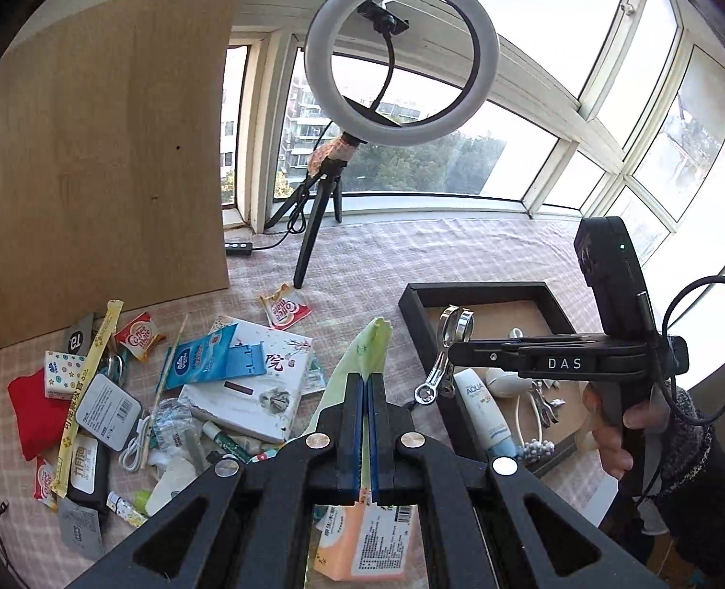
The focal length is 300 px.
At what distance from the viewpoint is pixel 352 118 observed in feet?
1.014

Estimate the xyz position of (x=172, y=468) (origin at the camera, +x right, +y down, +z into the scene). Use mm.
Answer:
(-181, 162, 199)

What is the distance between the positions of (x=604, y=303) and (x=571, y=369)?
0.069 meters

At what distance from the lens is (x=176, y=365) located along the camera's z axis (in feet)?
0.909

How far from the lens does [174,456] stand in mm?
207

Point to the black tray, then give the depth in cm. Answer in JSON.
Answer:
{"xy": [472, 288], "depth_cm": 46.2}

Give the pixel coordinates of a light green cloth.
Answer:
(365,353)

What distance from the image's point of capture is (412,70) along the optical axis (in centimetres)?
38.8

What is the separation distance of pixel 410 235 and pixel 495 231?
293mm

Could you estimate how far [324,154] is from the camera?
1.154ft

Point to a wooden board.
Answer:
(107, 147)

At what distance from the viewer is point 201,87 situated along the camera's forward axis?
21.7 centimetres

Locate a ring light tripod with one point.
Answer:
(318,218)

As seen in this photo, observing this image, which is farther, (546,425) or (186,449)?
(546,425)

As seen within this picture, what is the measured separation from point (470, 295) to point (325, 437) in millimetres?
445

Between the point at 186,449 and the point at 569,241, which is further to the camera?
the point at 569,241

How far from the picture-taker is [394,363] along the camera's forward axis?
0.387m

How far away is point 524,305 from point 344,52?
57.1 centimetres

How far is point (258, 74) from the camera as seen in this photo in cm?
28.8

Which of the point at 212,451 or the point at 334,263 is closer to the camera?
the point at 212,451

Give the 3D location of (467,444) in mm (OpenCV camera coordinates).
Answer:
(123, 174, 296)
